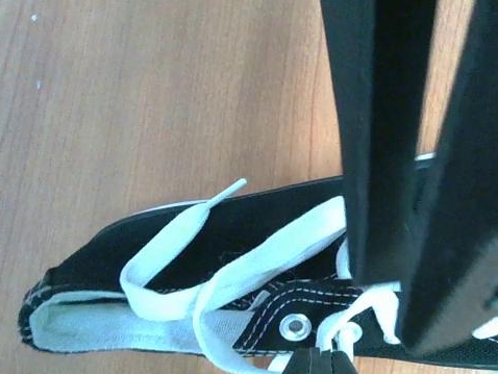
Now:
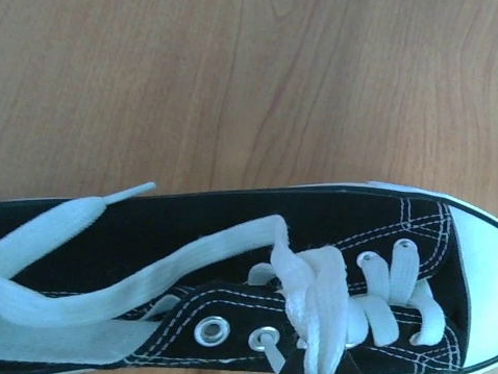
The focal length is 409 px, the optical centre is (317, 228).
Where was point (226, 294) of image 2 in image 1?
[304, 293]
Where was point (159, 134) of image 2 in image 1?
[259, 127]
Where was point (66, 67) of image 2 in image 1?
[175, 79]
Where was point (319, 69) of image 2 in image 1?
hidden
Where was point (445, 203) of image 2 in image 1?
out of view
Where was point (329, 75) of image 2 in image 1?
hidden
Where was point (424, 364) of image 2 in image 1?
out of view
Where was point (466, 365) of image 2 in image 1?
out of view
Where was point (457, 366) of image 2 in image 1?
out of view
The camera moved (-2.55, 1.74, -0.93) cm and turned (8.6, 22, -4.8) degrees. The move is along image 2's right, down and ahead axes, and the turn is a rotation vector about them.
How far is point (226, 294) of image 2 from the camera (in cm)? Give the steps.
Match in image 1: (304, 293)
Lens distortion: small
With the camera's turn undone = (304, 293) rotated by (-8.6, -22, 4.8) degrees = (123, 360)
Parallax in x = 123 - 226 = -103 px
Pixels from centre = 123 - 317 = -194 px
Depth = (focal length × move right - pixels from centre × move ahead) / parallax = (409 × (-2.55) - (-194) × (-0.93)) / (-103) = (-1042.95 - 180.42) / (-103) = -1223.37 / (-103) = 11.9 cm
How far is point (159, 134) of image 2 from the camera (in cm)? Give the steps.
Match in image 1: (259, 127)
Lens distortion: small
With the camera's turn undone = (259, 127) rotated by (-8.6, -22, 4.8) degrees = (92, 170)
Parallax in x = 92 - 159 = -67 px
Pixels from centre = 92 - 317 = -225 px
Depth = (focal length × move right - pixels from centre × move ahead) / parallax = (409 × (-2.55) - (-225) × (-0.93)) / (-67) = (-1042.95 - 209.25) / (-67) = -1252.2 / (-67) = 18.7 cm
